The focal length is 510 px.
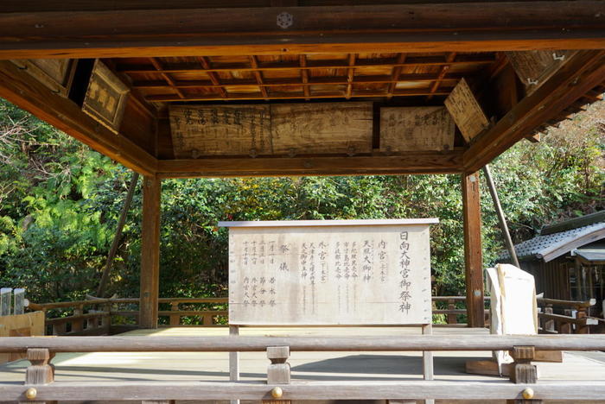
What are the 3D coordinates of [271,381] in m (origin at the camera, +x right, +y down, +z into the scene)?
(-0.21, 1.24, 3.47)

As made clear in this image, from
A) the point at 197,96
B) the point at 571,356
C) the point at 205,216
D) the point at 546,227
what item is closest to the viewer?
the point at 571,356

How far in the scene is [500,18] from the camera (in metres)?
3.41

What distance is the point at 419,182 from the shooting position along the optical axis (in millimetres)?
13359

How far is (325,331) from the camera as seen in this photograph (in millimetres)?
8359

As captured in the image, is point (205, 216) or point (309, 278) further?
point (205, 216)

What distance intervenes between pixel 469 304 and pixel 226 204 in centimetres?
643

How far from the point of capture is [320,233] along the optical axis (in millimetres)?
4238

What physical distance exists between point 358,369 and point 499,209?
4.54m

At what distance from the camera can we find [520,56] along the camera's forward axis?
18.1 ft

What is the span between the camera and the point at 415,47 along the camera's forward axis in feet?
11.6

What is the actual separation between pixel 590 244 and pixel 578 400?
10265 mm

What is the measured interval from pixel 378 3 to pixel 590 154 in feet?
52.1

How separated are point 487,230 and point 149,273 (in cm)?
955

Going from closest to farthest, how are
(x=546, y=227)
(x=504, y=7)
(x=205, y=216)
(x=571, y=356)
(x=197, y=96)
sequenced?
(x=504, y=7)
(x=571, y=356)
(x=197, y=96)
(x=205, y=216)
(x=546, y=227)

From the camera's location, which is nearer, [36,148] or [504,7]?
[504,7]

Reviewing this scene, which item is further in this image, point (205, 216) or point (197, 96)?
point (205, 216)

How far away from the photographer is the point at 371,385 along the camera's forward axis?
3.46 m

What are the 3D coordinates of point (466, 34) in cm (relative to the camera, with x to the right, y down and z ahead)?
(111, -114, 344)

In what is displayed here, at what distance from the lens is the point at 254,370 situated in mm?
5125

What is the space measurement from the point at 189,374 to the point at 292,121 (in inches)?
181

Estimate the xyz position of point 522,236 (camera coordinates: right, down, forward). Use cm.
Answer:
(772, 123, 1775)

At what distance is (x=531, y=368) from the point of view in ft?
11.4
